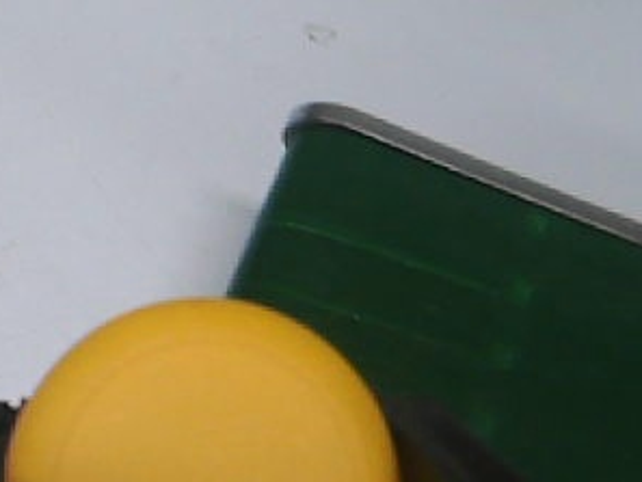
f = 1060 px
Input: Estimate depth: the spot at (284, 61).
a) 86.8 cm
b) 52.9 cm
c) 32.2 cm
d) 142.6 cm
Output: c)
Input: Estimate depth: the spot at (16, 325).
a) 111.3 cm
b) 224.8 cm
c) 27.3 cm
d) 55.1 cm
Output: c)
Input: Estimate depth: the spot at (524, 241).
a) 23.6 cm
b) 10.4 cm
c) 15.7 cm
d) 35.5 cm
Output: a)
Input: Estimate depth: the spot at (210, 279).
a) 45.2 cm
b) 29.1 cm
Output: b)
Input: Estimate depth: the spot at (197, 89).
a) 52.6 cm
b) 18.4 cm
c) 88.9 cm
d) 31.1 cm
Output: d)
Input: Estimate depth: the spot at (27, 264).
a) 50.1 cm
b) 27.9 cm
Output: b)
